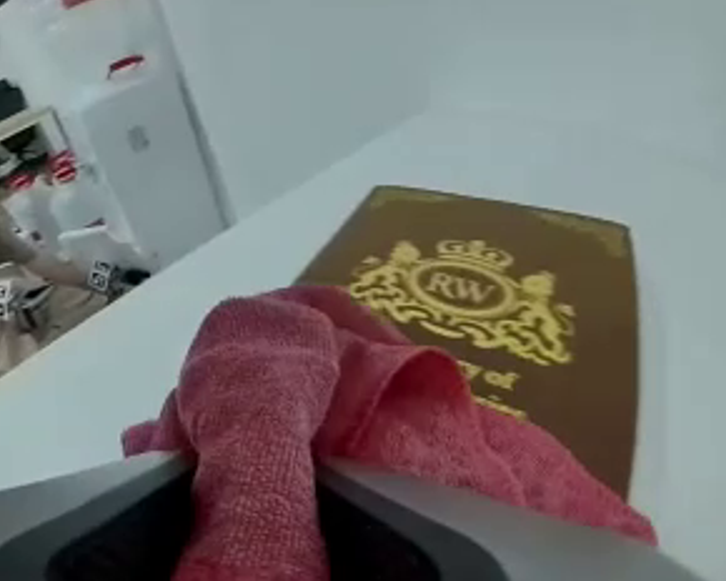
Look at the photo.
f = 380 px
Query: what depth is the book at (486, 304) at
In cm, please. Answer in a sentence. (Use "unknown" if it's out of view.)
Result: From where the picture was taken, the book at (486, 304) is about 16.7 centimetres away.
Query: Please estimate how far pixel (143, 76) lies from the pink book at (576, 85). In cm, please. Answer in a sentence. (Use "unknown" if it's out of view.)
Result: unknown
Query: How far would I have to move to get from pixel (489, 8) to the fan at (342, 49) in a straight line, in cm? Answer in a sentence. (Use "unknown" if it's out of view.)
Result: unknown
